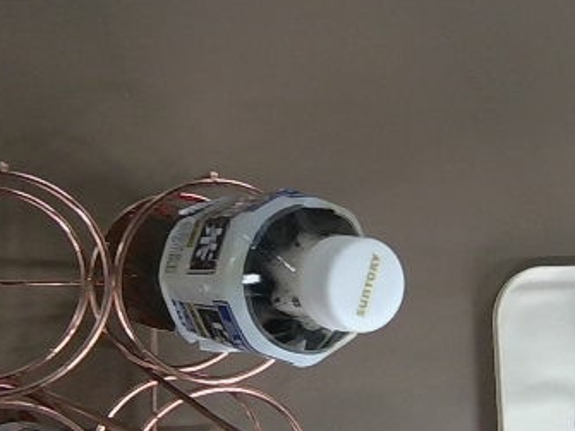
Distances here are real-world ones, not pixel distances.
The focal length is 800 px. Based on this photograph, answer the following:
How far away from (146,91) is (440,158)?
0.19m

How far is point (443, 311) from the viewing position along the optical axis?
1.642ft

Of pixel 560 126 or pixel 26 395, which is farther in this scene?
pixel 560 126

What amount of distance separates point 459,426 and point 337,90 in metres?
0.22

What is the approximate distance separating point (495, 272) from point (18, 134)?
0.988 ft

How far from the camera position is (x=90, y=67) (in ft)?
1.49

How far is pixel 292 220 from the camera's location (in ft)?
0.94

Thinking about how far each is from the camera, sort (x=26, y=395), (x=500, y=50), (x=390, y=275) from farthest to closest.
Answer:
(x=500, y=50)
(x=26, y=395)
(x=390, y=275)

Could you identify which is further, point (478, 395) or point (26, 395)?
point (478, 395)

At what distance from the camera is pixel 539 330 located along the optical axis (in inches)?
20.41

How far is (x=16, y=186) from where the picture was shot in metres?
0.43

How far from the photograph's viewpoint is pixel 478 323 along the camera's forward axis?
0.51m

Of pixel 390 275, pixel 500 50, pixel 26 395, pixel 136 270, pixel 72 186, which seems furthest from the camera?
pixel 500 50

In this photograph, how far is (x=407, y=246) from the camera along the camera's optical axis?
0.50 m

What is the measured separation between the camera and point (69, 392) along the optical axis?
1.415ft

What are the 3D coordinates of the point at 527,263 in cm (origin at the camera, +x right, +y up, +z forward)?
(15.8, -3.2, 52.1)

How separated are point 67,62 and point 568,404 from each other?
37.9cm

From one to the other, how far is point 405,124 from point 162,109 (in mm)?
153

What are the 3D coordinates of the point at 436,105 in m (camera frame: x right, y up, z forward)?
(0.096, 0.070, 0.514)

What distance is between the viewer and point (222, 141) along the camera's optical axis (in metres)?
0.47

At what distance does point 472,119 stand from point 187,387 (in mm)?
249

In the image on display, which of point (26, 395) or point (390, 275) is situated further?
point (26, 395)

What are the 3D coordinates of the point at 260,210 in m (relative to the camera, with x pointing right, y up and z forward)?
(-0.010, 0.002, 0.292)
